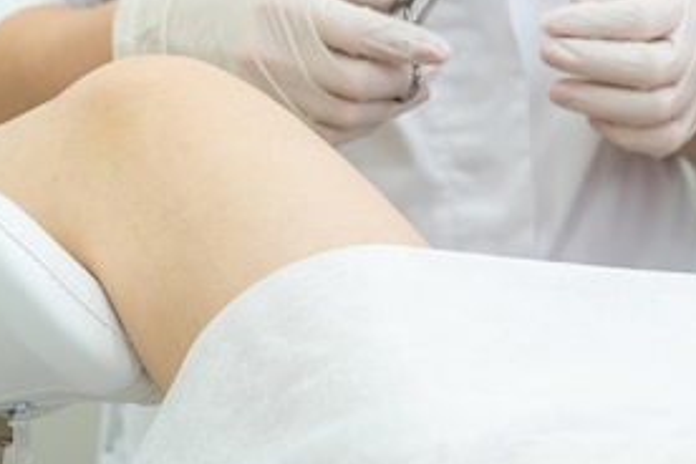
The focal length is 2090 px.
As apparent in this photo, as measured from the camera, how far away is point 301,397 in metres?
0.84

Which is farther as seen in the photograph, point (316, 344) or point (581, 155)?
point (581, 155)

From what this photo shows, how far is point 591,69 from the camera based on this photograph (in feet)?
4.29

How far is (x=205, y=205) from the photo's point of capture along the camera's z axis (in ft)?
3.15

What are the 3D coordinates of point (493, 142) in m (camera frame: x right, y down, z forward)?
(0.10, -0.06, 1.44)

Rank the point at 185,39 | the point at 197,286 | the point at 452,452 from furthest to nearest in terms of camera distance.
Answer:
the point at 185,39, the point at 197,286, the point at 452,452

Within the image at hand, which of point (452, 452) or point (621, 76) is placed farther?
point (621, 76)

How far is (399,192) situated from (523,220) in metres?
0.09

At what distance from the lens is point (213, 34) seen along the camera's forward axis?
50.8 inches

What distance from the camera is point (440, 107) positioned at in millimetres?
1435

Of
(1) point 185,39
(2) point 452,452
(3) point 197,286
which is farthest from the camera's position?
(1) point 185,39

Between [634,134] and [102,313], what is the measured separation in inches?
19.1

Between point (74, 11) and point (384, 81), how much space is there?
0.85ft

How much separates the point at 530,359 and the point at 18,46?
653 millimetres

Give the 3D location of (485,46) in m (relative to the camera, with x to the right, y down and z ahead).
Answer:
(0.09, -0.13, 1.43)

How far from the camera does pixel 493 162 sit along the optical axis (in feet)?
4.73

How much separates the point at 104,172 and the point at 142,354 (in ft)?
0.30

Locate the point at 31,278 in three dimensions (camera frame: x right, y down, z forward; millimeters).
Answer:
(-147, 22, 965)

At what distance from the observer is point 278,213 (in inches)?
36.8

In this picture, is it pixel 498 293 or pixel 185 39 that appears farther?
pixel 185 39

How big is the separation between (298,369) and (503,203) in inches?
24.3

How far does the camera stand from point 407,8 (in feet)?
4.29

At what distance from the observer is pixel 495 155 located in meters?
1.44
